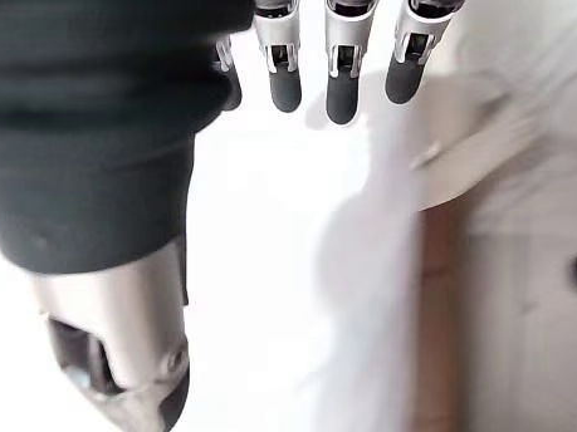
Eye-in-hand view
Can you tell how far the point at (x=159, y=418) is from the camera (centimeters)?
10.0 cm

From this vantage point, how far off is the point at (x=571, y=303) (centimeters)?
59.9 cm

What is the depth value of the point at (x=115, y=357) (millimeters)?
89 mm

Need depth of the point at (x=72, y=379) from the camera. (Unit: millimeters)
92 mm

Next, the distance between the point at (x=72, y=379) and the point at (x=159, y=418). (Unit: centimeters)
2.3 cm

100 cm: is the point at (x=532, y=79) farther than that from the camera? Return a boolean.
false

